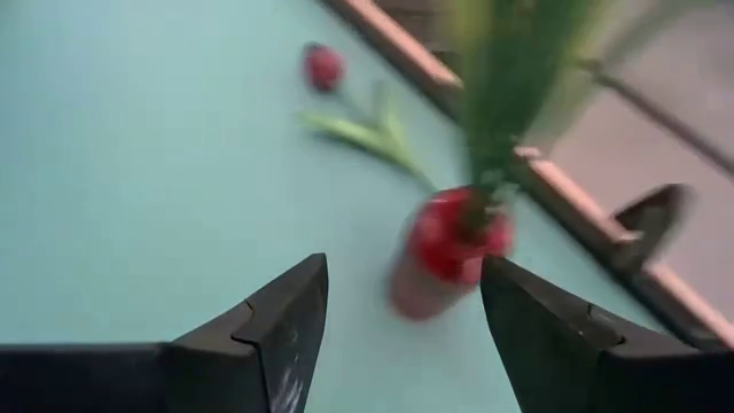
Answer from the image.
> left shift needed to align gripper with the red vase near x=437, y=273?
No.
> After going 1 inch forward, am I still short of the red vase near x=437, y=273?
Yes.
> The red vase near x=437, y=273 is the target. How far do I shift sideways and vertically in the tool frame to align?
Right: 21 mm / down: 36 mm.
